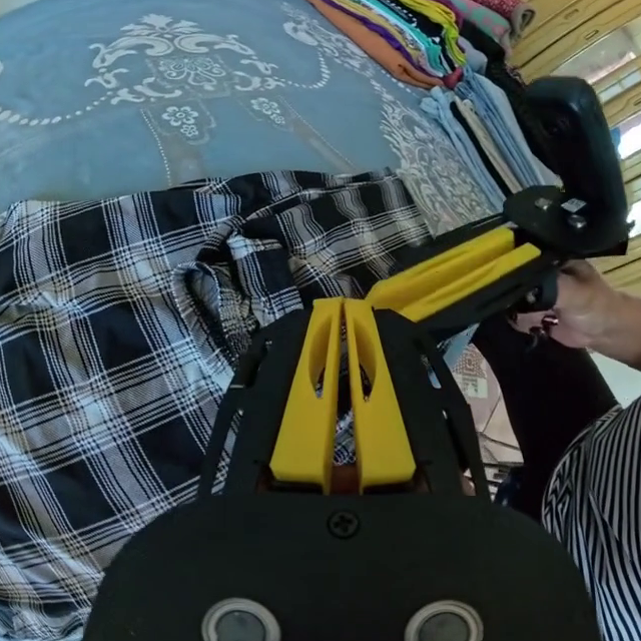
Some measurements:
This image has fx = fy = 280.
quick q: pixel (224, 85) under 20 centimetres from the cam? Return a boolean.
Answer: false
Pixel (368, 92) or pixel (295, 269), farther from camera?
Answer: pixel (368, 92)
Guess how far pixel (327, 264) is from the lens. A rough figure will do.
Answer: 33 centimetres
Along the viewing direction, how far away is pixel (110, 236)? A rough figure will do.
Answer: 23 centimetres
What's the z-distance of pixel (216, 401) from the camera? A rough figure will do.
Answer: 24 centimetres
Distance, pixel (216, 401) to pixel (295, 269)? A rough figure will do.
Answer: 16 centimetres
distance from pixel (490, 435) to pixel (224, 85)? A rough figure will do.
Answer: 202 centimetres
